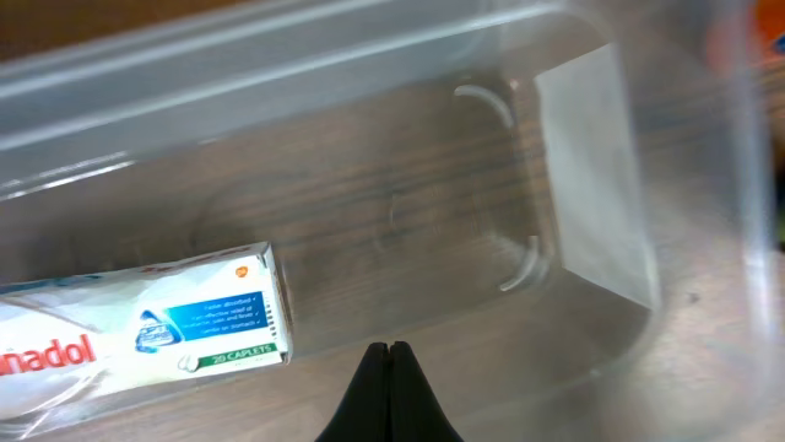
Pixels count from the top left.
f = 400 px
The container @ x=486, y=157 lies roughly 125 millimeters from the fingertips.
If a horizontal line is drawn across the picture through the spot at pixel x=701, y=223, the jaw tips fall below it.
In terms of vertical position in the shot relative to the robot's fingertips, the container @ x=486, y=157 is further up.
